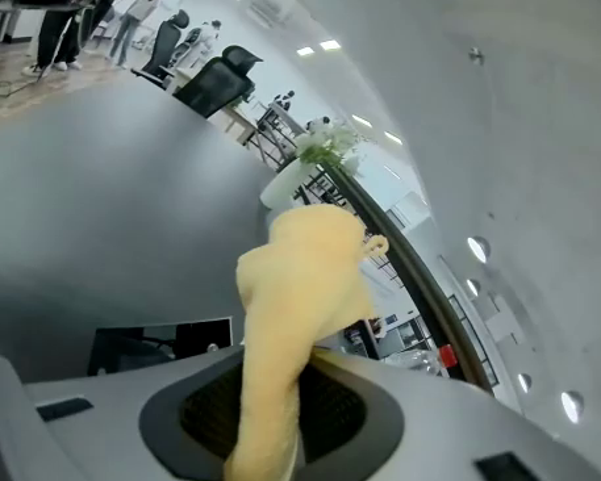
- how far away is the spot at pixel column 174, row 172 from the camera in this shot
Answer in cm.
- The estimated depth of the spot at pixel column 174, row 172 from the camera is 36.4 cm.
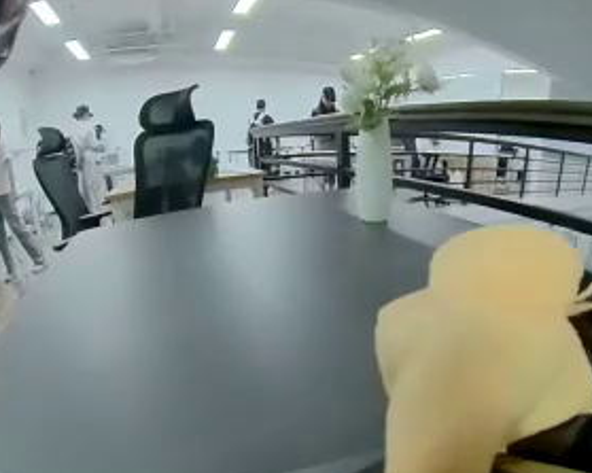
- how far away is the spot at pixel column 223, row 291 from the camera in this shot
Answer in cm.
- The estimated depth of the spot at pixel column 223, row 291 from the camera is 40.0 cm.
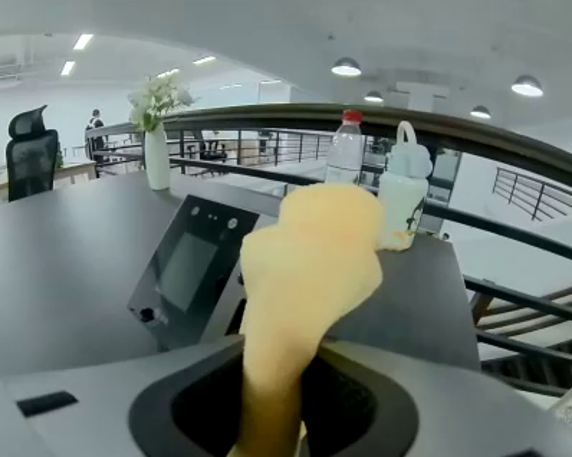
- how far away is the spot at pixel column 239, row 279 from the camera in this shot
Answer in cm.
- The estimated depth of the spot at pixel column 239, row 279 from the camera is 14.6 cm.
